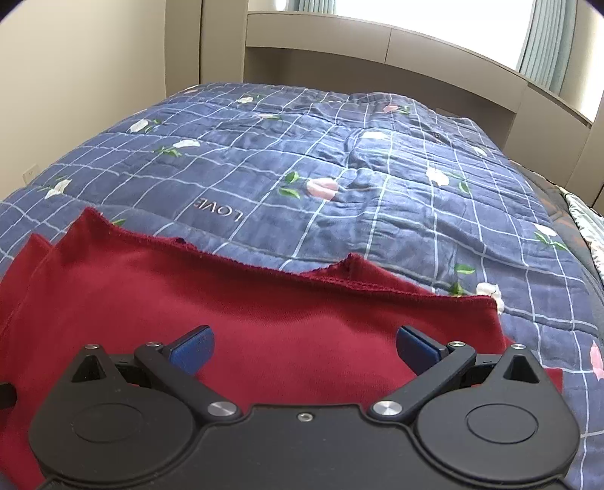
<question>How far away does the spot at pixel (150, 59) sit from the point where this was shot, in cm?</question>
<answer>111.7</answer>
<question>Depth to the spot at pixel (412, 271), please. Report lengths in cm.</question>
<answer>24.4</answer>
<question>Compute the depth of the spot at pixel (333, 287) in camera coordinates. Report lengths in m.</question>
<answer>0.205</answer>
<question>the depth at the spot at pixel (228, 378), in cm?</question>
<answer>14.7</answer>
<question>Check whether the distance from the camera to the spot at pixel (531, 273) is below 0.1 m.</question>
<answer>No.</answer>
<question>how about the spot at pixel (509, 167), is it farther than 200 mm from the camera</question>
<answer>Yes.</answer>
